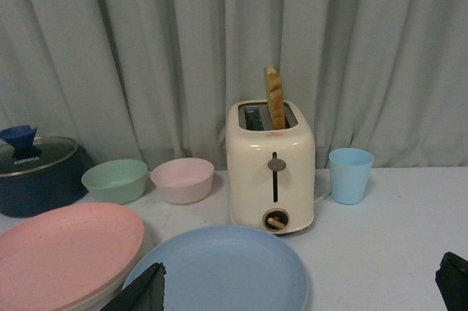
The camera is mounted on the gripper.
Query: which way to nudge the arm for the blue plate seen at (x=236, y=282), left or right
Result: Left.
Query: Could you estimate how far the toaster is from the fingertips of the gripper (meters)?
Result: 0.348m.
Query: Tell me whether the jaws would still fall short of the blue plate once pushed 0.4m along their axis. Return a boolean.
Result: False
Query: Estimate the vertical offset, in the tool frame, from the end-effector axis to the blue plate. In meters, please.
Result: 0.255m down.
